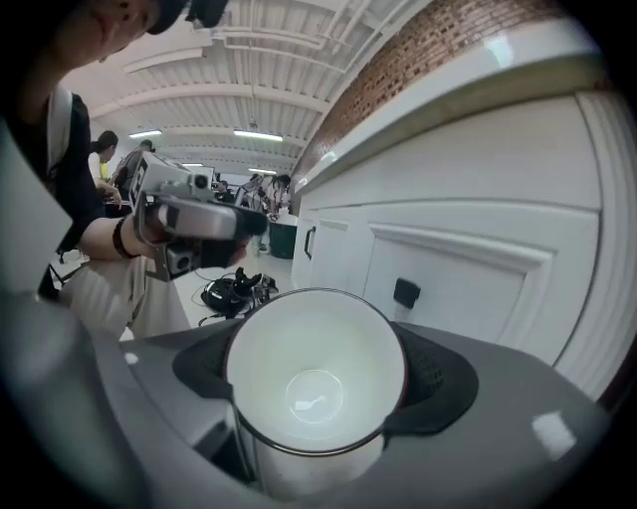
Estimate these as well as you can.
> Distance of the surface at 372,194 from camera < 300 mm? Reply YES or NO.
YES
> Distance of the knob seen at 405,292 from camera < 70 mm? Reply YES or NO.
NO
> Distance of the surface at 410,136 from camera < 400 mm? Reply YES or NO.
YES
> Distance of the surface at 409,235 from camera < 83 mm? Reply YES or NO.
NO
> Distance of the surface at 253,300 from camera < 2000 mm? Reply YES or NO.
YES
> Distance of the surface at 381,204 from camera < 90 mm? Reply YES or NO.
NO
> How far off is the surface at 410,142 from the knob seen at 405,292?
About 195 mm
